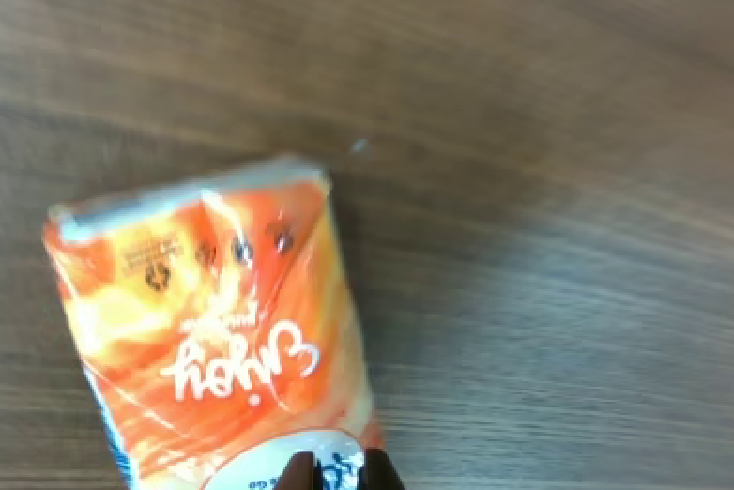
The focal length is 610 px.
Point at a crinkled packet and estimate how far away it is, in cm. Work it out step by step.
Position in the image: (205, 293)
Edges: (92, 388), (359, 331)
Size in the image = sqrt((359 - 92)^2 + (388 - 331)^2) = 273 px
Actual size: about 5.4 cm
Depth = focal length * actual size / size in the image = 610 * 5.4 / 273 = 12.1 cm
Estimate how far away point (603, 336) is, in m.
0.188
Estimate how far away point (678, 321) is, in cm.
19.8
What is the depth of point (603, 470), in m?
0.205
